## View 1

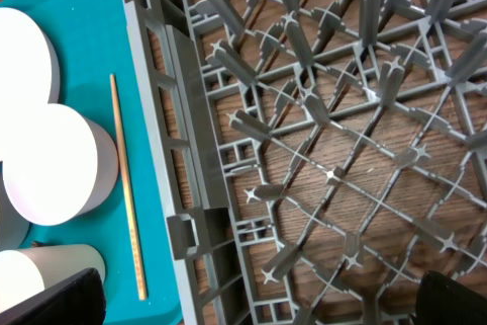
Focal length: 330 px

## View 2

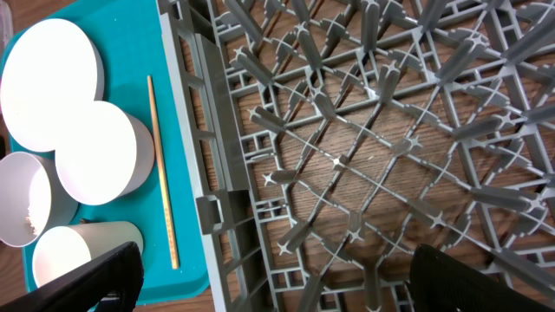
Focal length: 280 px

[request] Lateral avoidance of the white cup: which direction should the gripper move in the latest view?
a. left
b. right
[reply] b. right
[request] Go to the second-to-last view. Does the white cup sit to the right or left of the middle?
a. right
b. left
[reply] b. left
